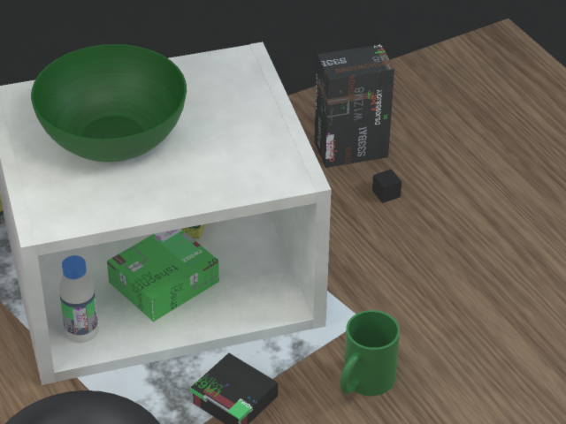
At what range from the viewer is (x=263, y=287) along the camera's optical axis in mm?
2080

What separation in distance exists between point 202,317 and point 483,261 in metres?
0.408

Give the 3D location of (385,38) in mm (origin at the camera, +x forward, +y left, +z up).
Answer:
(3915, -260, 443)

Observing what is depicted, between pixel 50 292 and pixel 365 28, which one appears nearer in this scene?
pixel 50 292

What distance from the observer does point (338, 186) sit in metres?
2.260

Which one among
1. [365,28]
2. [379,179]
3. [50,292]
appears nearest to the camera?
[50,292]

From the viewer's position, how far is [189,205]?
186.3 cm

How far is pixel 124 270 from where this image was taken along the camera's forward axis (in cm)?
204.1

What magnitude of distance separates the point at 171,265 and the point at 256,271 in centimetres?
12.6

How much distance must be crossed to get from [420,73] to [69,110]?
0.706 meters

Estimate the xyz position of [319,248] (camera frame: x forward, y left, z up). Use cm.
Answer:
(194.9, -4.7, -4.7)

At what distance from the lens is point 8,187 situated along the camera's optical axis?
74.15 inches

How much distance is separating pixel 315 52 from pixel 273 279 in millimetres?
1847

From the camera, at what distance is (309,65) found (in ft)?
12.558

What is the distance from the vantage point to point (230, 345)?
202.5 cm

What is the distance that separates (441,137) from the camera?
2.345m
